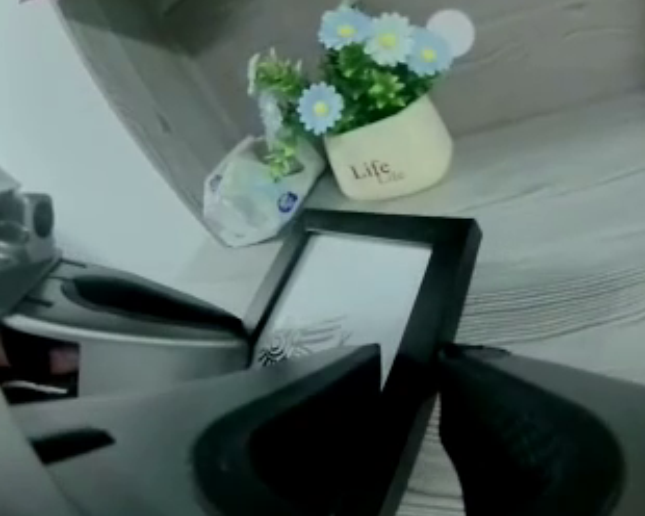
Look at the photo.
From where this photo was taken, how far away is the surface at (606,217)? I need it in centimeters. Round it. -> Approximately 15 cm.
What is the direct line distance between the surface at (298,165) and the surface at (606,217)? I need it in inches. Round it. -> Around 12 in, point to point.
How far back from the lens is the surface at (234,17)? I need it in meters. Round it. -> The surface at (234,17) sits about 0.30 m away.
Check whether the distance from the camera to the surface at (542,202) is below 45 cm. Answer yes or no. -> Yes.
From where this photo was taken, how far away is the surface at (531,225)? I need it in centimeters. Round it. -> Estimated at 19 cm.
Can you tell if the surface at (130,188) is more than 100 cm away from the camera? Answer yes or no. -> No.
